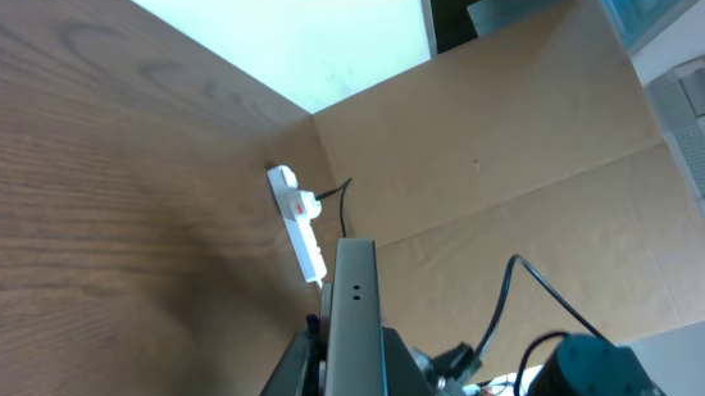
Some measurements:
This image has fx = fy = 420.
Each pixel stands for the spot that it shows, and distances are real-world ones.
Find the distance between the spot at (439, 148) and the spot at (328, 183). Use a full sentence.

As the crow flies, the spot at (439, 148) to the spot at (328, 183) is 0.300 m.

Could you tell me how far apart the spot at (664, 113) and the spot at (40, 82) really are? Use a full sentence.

From the spot at (664, 113) to the spot at (40, 82) it is 3.551 m.

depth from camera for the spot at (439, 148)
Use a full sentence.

The depth of the spot at (439, 148) is 1.074 m.

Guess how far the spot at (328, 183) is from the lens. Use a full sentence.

From the viewpoint of this photo, the spot at (328, 183) is 1.095 m away.

